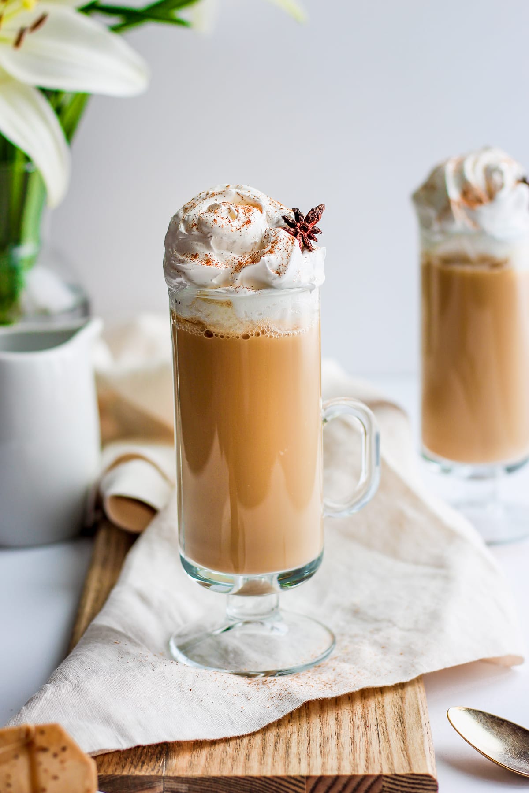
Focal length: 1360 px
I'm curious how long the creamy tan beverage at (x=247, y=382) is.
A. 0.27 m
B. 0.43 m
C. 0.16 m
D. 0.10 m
C. 0.16 m
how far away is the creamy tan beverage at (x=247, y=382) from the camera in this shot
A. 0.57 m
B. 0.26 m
A. 0.57 m
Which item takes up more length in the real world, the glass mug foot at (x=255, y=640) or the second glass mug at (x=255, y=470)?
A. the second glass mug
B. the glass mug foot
A. the second glass mug
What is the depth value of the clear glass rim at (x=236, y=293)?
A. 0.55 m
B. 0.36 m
A. 0.55 m
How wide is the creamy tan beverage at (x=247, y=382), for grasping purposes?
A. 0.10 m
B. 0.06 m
B. 0.06 m
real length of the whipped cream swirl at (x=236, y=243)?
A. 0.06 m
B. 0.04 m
A. 0.06 m
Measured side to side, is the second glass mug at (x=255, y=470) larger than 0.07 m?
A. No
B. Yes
B. Yes
